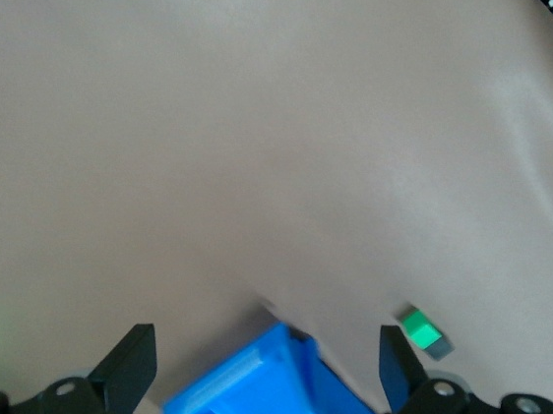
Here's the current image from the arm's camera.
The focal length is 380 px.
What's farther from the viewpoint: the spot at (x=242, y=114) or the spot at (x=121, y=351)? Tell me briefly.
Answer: The farther one is the spot at (x=242, y=114).
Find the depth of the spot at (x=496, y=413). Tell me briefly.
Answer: Roughly 0.099 metres.
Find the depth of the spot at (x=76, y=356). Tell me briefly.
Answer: About 0.625 metres from the camera.
